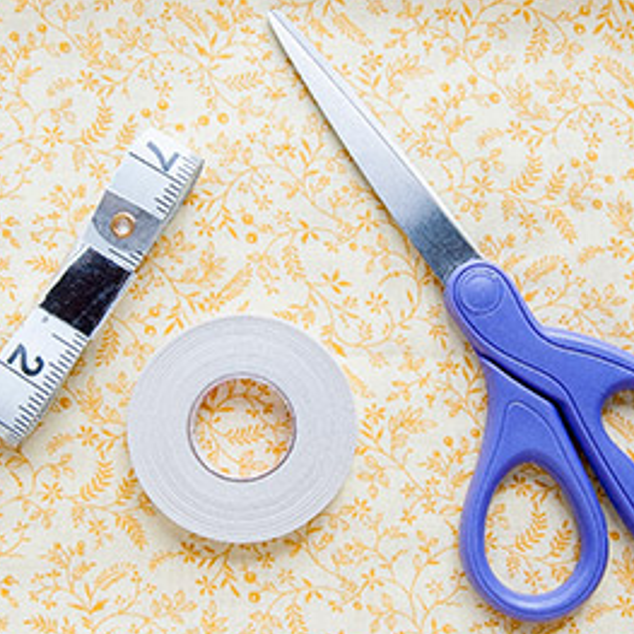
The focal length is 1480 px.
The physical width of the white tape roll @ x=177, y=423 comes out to 6.5 centimeters.
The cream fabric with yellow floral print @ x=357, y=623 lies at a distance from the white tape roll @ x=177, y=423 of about 8.0 centimeters.
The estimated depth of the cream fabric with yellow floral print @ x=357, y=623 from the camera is 43.5 centimeters.
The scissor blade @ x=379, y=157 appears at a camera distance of 43.1 centimeters.
